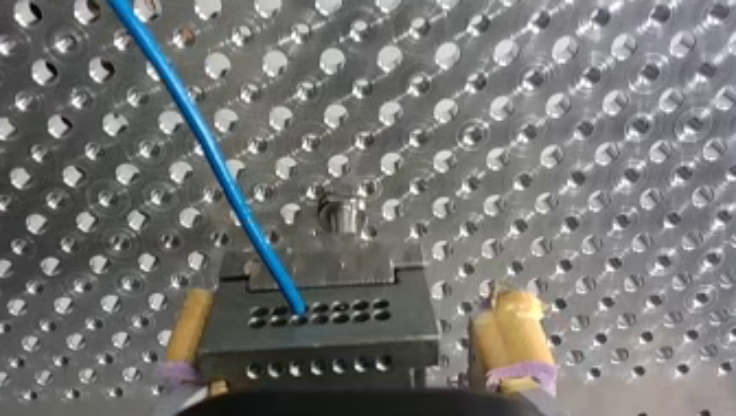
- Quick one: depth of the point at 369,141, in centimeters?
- Around 25.5 centimeters
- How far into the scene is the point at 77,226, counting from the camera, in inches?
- Around 10.6 inches
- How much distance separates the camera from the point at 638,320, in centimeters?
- Around 29.8 centimeters
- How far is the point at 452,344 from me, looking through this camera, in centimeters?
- Around 30.4 centimeters
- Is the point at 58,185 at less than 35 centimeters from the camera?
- Yes
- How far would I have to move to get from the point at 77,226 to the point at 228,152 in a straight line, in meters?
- Around 0.074 meters
